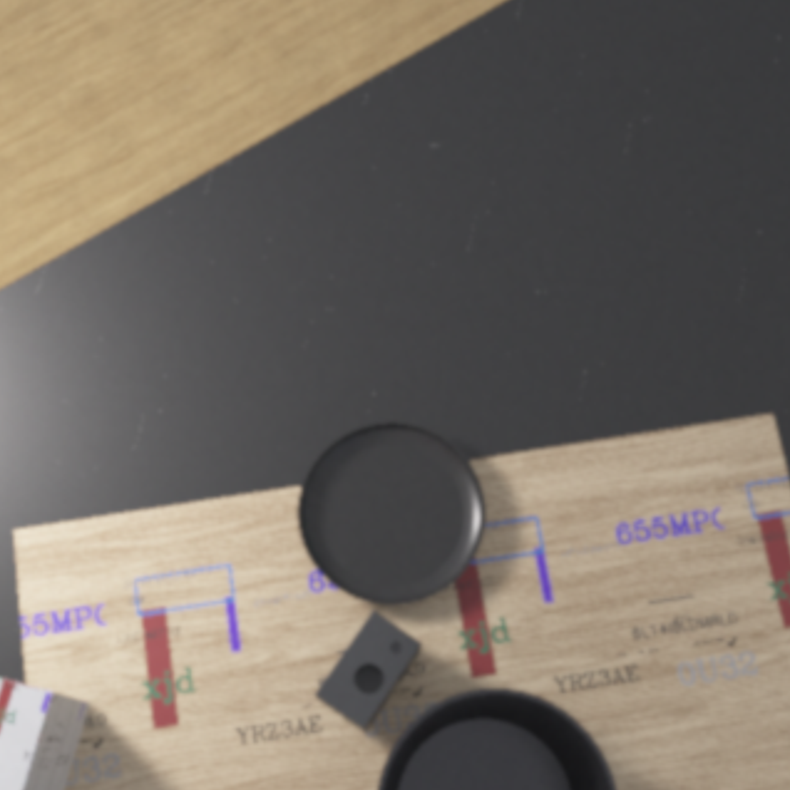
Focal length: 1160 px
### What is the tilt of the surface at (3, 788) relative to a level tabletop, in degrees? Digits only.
0

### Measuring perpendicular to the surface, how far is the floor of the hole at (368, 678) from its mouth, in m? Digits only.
0.026

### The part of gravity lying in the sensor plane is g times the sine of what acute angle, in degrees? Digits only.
19

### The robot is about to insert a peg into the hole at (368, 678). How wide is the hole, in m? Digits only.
0.020

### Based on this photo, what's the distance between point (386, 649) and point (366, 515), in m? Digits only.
0.126

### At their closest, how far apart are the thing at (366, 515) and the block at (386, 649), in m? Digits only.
0.012

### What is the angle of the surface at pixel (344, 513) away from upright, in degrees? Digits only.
90

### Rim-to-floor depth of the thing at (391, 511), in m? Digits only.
0.010

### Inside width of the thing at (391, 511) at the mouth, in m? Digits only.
0.136

